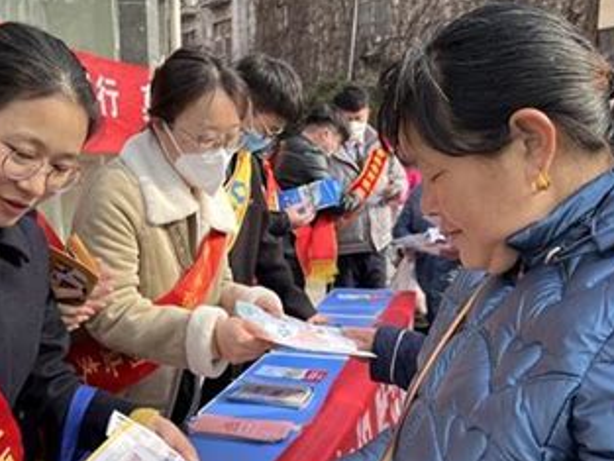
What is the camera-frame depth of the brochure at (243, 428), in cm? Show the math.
Opposite edges: (188, 423), (294, 433)
True size across the view ≈ 25.9 cm
Size in the image = √((294 − 188)² + (433 − 423)²) = 106 px
Focal length ≈ 790 px
Distance from the camera = focal length × true size ÷ size in the image = 790 × 25.9 ÷ 106 = 193.0 cm
